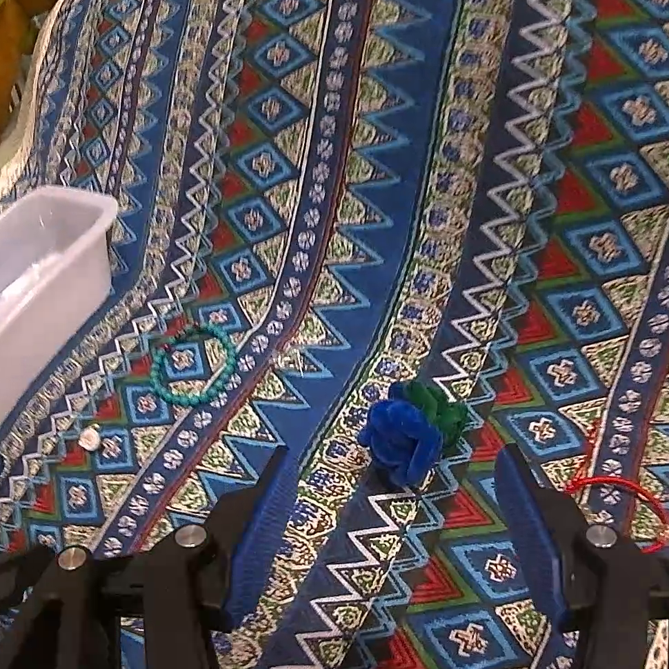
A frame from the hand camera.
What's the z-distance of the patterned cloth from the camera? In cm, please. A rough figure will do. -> 20
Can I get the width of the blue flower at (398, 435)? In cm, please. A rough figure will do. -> 4
